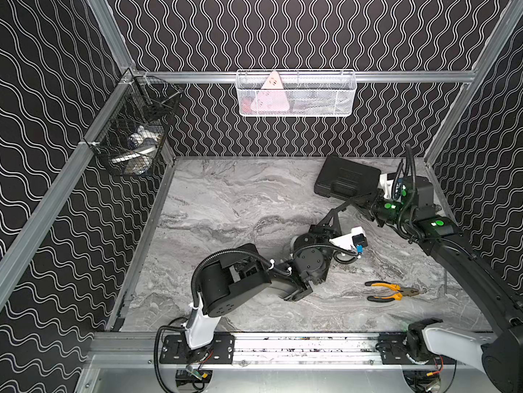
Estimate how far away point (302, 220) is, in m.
1.03
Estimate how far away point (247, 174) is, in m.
1.17
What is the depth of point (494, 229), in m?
0.87
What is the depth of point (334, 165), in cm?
114.4
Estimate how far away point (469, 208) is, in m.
0.99
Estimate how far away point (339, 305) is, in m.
0.84
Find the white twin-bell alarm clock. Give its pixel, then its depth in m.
(312, 262), 0.635 m
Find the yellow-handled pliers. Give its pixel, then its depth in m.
(400, 291), 0.860 m
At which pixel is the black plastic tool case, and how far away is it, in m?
(338, 178), 1.090 m
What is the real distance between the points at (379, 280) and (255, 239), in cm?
44.1
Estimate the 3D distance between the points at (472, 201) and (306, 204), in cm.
59.7
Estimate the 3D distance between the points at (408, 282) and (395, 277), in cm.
4.3
